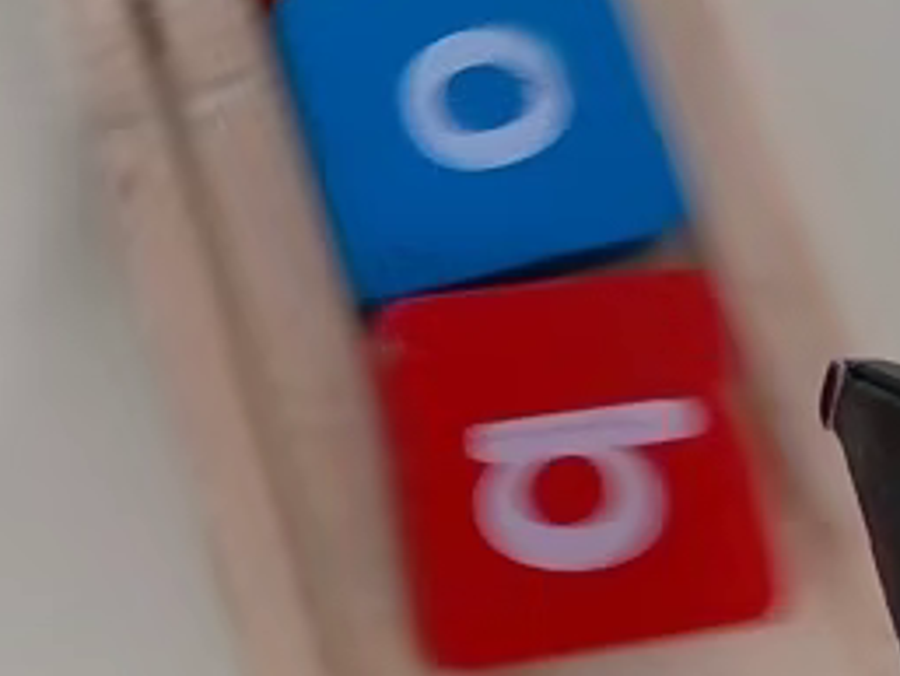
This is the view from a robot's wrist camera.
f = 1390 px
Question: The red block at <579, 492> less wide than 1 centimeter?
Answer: No

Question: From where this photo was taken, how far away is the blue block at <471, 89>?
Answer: 12.0 centimeters

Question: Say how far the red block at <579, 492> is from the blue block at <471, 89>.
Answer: 3.6 centimeters

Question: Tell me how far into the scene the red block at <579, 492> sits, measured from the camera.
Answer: 10.7 centimeters

